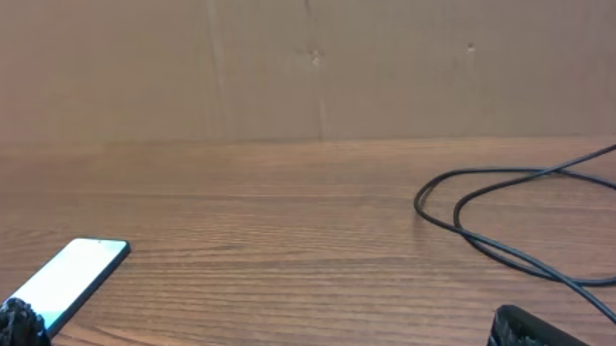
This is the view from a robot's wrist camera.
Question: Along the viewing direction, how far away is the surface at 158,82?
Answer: 69.1 cm

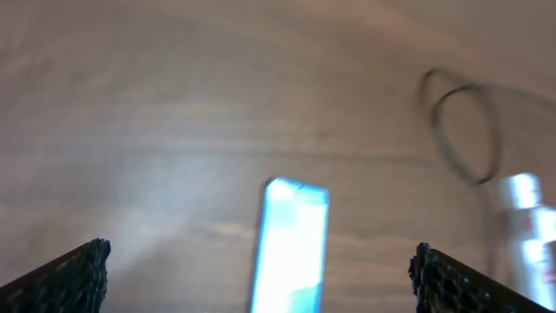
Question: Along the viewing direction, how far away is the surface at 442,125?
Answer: 51.1 cm

